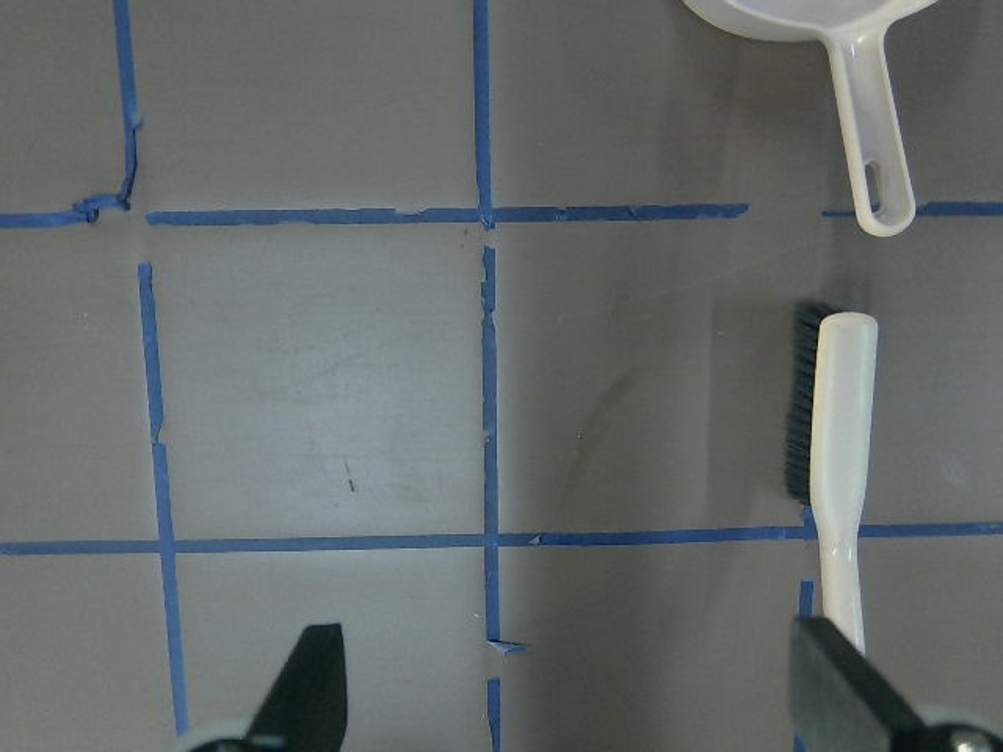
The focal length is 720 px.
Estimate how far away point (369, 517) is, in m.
0.541
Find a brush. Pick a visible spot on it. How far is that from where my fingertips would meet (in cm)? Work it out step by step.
Where the fingertips would meet: at (561, 638), depth ≈ 16.0 cm
Brush: at (834, 340), depth ≈ 49.4 cm
Forward = object depth − fingertip depth = 49.4 − 16.0 = 33.4 cm
Right of the fingertips ≈ 21.0 cm
Down from the fingertips ≈ -8.2 cm
Distance = √(forward² + right² + down²) = √(33.4² + 21.0² + (-8.2)²) = 40.3 cm
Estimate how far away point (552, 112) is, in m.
0.501
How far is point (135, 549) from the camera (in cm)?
54.1
